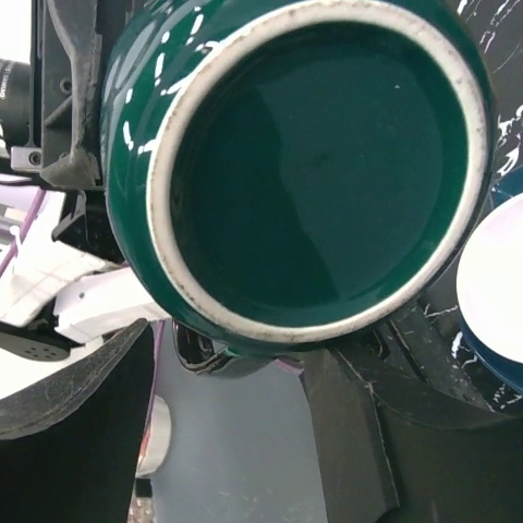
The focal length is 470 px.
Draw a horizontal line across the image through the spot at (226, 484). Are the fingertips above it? yes
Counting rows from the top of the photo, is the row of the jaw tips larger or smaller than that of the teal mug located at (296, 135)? larger
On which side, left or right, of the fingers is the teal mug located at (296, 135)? right
